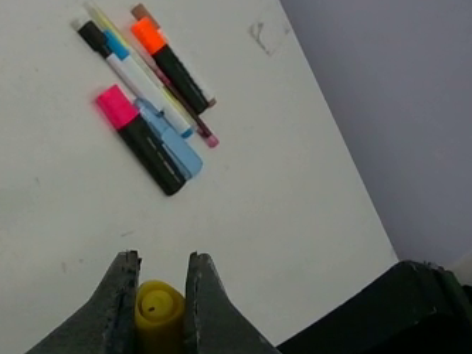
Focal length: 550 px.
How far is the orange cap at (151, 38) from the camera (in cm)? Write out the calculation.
Physical size ≈ 3.1 cm
Edge pixels: (138, 22), (159, 48)
Apparent size = √((159 − 138)² + (48 − 22)²) = 33 px
Distance = focal length × physical size / apparent size = 550 × 3.1 / 33 = 51.7 cm
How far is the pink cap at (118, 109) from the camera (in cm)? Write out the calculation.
Physical size ≈ 3.3 cm
Edge pixels: (104, 90), (128, 122)
Apparent size = √((128 − 104)² + (122 − 90)²) = 40 px
Distance = focal length × physical size / apparent size = 550 × 3.3 / 40 = 45.4 cm
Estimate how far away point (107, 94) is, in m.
0.457
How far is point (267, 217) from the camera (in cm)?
56.3
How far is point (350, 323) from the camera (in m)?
0.174
